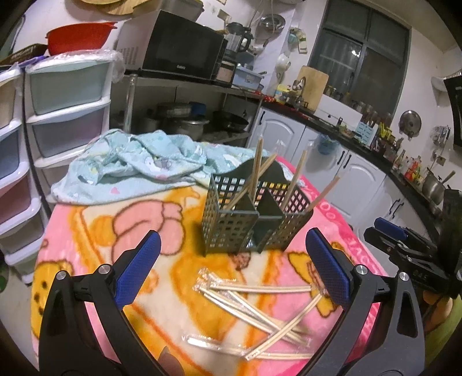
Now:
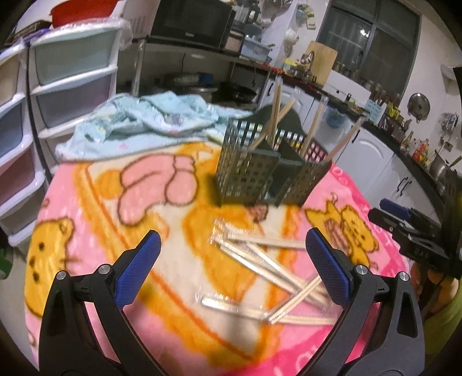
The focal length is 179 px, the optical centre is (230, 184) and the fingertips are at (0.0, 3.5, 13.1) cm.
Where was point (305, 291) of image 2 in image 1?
[282, 331]
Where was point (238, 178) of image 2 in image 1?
[222, 228]
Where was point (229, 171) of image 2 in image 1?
[212, 226]
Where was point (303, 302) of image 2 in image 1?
[280, 340]
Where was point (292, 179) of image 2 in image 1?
[273, 230]
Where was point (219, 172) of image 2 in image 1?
[204, 223]
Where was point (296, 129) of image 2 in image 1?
[278, 180]
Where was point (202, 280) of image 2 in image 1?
[188, 323]
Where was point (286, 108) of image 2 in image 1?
[267, 162]
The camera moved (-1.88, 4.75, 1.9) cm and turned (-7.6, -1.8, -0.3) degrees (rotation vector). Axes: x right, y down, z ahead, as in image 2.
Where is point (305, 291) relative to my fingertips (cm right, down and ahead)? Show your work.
In image 1: (282, 331)
Lens distortion: large, but it mostly cancels out here
With the camera's turn undone = (282, 331) rotated by (7.6, 1.8, 0.3) degrees = (282, 296)
Parallax in x = 282 - 305 = -23 px
Pixels from centre = 282 - 230 = 52 px
Depth = (focal length * move right - pixels from centre * move ahead) / parallax = (179 * (-1.88) - 52 * 1.9) / (-23) = (-336.52 - 98.8) / (-23) = -435.32 / (-23) = 18.9 cm
Right of the camera: about 9.8 cm
Down from the camera: about 14.1 cm
From the fingertips = (right, down, depth) - fingertips = (9.8, 14.1, 18.9) - (0.0, 3.5, 13.1) = (9.8, 10.6, 5.8) cm
If I closed now, would that point be between the fingertips? no
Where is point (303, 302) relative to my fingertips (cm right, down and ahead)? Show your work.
In image 1: (280, 340)
Lens distortion: large, but it mostly cancels out here
With the camera's turn undone = (280, 340) rotated by (7.6, 1.8, 0.3) degrees = (280, 304)
Parallax in x = 280 - 303 = -23 px
Pixels from centre = 280 - 230 = 50 px
Depth = (focal length * move right - pixels from centre * move ahead) / parallax = (179 * (-1.88) - 50 * 1.9) / (-23) = (-336.52 - 95) / (-23) = -431.52 / (-23) = 18.8 cm
Right of the camera: about 9.9 cm
Down from the camera: about 16.0 cm
From the fingertips = (right, down, depth) - fingertips = (9.9, 16.0, 18.8) - (0.0, 3.5, 13.1) = (9.9, 12.5, 5.7) cm
If I closed now, would that point be between the fingertips? no
